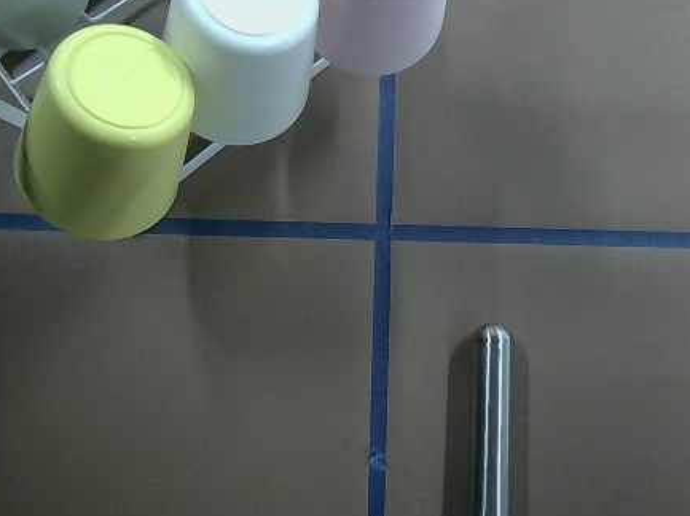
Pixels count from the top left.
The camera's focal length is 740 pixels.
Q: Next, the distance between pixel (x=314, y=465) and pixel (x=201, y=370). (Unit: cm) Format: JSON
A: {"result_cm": 8.7}
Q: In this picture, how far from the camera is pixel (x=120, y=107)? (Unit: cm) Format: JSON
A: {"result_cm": 29.6}
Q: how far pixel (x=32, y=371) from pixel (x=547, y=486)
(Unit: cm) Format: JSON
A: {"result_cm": 30.8}
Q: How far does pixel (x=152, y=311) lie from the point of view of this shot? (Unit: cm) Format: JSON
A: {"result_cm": 44.6}
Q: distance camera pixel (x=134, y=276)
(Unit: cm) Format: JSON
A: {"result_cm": 44.8}
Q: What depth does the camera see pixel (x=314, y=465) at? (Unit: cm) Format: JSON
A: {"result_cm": 43.6}
